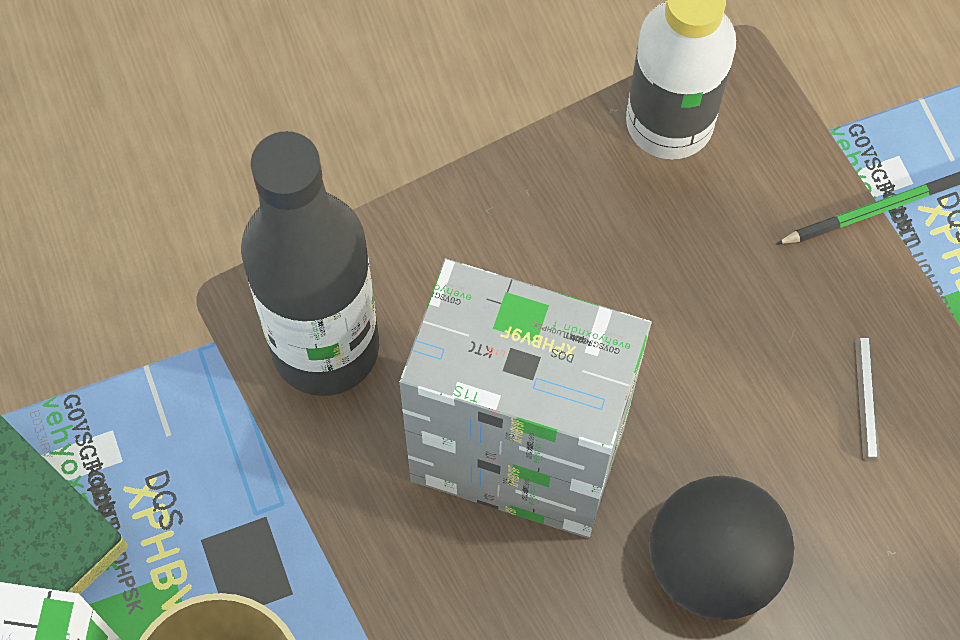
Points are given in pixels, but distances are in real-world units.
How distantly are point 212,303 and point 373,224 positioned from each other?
0.100 metres

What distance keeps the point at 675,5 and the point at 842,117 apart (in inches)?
47.18

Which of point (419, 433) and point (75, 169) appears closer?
point (419, 433)

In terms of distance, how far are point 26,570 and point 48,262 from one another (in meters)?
1.126

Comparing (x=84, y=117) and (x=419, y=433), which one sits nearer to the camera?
(x=419, y=433)

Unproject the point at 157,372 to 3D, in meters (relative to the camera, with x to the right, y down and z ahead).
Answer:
(-0.176, 0.029, 1.013)

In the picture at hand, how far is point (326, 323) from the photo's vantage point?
2.979 feet

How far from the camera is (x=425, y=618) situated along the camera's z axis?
966mm

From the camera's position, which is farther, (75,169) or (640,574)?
(75,169)

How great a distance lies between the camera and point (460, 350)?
84.1cm

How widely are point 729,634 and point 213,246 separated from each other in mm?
1181

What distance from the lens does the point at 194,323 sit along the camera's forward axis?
2007 mm

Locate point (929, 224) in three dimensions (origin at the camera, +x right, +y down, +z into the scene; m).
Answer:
(0.254, -0.054, 1.046)

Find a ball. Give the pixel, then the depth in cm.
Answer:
[721,547], 90.6 cm

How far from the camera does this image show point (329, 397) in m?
1.008

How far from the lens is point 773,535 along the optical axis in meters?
0.915

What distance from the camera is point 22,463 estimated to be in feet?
3.177

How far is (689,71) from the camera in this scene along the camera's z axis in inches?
38.11
